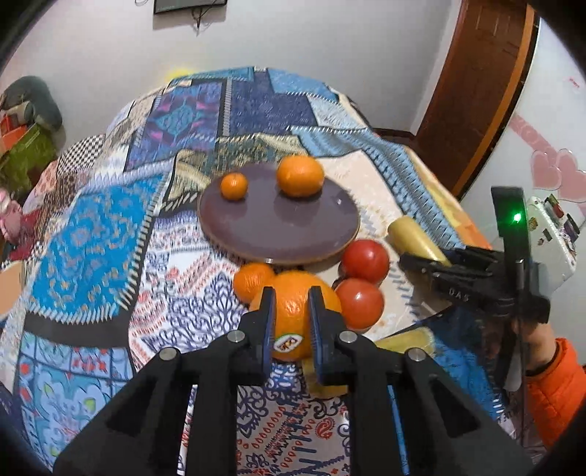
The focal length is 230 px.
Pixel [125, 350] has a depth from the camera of 5.0 inches.
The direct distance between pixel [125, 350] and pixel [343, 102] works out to 28.8 inches.
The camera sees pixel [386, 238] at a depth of 10.5 inches.
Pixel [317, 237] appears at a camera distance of 9.7 inches.
